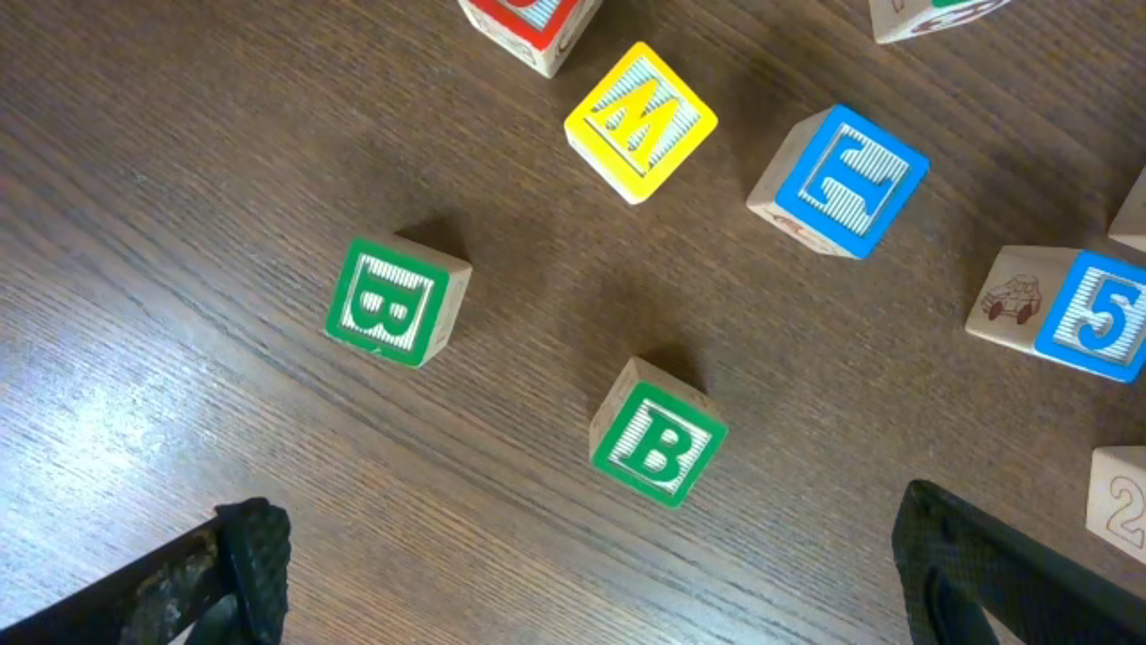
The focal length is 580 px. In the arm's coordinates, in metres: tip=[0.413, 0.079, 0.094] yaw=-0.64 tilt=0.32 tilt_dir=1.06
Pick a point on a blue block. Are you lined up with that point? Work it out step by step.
Blue block: pixel (1093, 334)
Spot straight below the gripper: (583, 382)
Error right in the picture ~ 0.139 m
Error up in the picture ~ 0.025 m
Picture right, in the arm's axes = (cos(yaw), sin(yaw)) = (cos(-0.64), sin(-0.64)) = (0.802, -0.597)
Picture up, in the arm's axes = (-sin(yaw), cos(yaw)) = (0.597, 0.802)
Move = error right * picture right + error up * picture up = 0.139 * (0.802, -0.597) + 0.025 * (0.597, 0.802) = (0.126, -0.063) m
Target = tip + move = (0.413, 0.079) + (0.126, -0.063) = (0.539, 0.016) m
Distance to move = sqrt(0.126**2 + (-0.063)**2) = 0.141 m
Lined up (within 0.02 m)? 0.141 >= 0.02, so no
